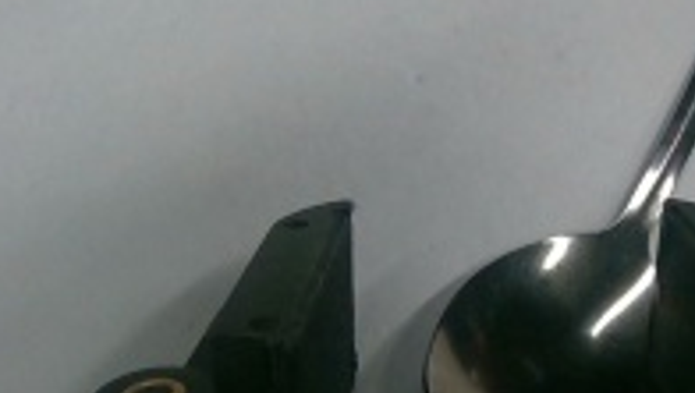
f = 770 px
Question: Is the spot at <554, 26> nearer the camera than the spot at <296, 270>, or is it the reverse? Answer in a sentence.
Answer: The spot at <296, 270> is closer.

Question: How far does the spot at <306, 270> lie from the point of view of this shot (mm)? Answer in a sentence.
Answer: The camera is 82 mm from the spot at <306, 270>.

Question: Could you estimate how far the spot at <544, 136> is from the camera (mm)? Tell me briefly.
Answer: 134 mm from the camera.

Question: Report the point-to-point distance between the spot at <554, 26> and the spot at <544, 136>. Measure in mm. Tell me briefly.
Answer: Around 25 mm, point to point.

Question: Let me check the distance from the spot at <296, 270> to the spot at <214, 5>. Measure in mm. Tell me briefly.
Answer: Somewhere around 75 mm.

